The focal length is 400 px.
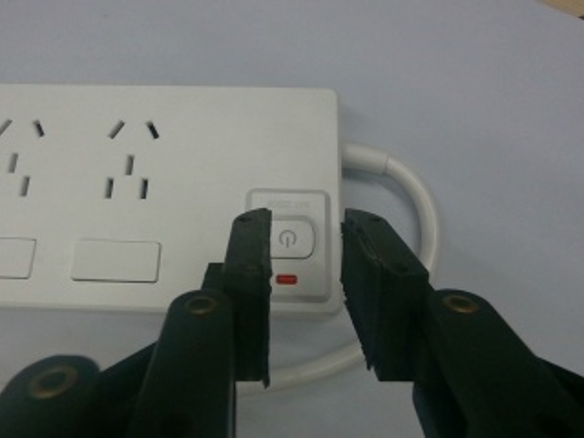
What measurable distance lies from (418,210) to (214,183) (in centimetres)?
8.1

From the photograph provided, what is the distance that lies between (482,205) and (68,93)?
0.173 metres

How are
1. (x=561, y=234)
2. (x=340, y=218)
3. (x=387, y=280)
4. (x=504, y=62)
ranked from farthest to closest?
(x=504, y=62) > (x=561, y=234) > (x=340, y=218) > (x=387, y=280)

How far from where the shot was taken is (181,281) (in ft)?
0.432

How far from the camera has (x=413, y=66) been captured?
0.185 m

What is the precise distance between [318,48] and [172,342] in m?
0.164

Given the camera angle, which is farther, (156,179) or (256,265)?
(156,179)

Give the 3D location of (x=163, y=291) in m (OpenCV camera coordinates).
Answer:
(-0.043, 0.024, 0.131)

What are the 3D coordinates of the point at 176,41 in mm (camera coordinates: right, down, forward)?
(-56, -86, 188)

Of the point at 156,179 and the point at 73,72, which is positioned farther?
the point at 73,72

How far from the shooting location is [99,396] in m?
0.059

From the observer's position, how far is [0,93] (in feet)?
0.494

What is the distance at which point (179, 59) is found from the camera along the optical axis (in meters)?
0.186

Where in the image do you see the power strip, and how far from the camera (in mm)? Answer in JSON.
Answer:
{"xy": [112, 183], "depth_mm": 141}

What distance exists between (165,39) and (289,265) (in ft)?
0.432

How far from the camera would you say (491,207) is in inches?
6.56

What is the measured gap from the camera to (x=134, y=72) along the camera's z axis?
0.601 feet

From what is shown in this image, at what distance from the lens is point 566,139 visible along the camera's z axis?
0.176 meters
